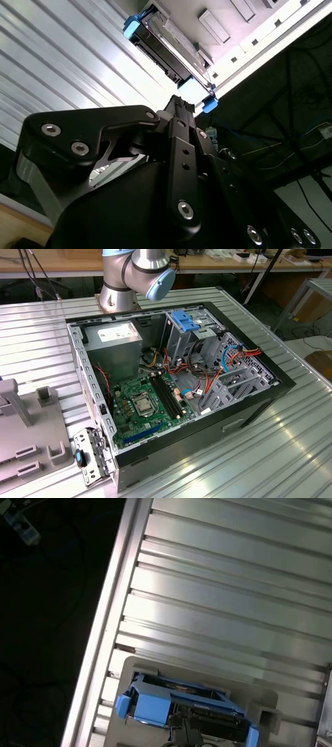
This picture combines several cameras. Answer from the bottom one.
**Question:** From this vantage point, how far off is the ribbed bench at pixel (x=255, y=582)?
**Answer:** Estimated at 15.1 inches.

**Question:** I'd like to know which is nearer the camera: the spot at pixel (x=49, y=604) or the disk at pixel (x=154, y=708).
**Answer:** The disk at pixel (x=154, y=708) is nearer.

**Question:** From the camera, how far is the spot at pixel (x=157, y=503)?
**Answer:** Maybe 15.2 inches.

**Question:** Let me know the depth of the grey holder at pixel (x=252, y=697).
**Answer:** I'd estimate 14.4 inches.

